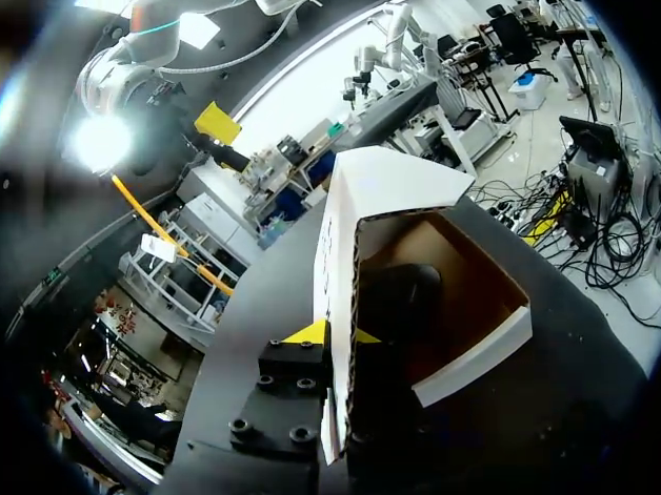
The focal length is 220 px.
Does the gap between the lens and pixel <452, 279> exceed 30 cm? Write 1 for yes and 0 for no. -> 0
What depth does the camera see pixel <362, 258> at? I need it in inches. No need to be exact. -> 11 in
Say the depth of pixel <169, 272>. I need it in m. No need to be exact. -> 2.60 m
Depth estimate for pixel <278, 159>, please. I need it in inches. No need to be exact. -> 178 in
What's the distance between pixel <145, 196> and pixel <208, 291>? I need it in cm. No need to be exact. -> 258 cm
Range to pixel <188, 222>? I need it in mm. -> 3579 mm
